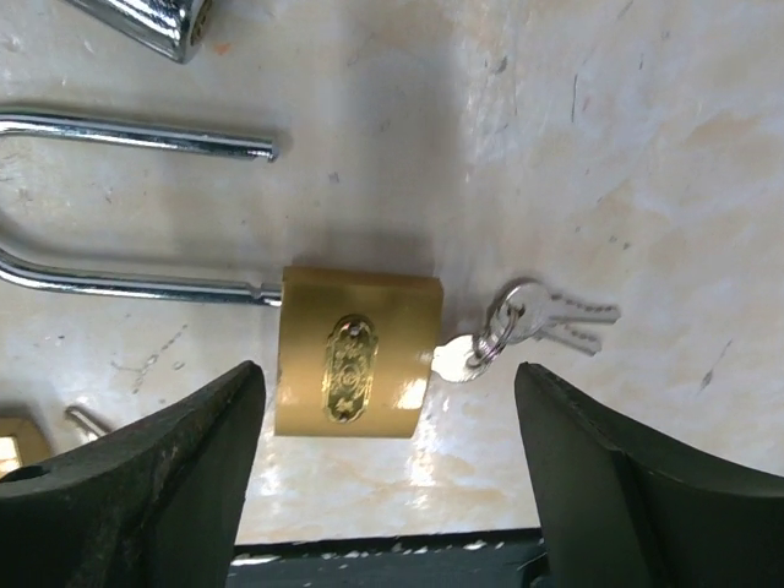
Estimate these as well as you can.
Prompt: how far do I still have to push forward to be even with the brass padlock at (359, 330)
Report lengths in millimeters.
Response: 10 mm.

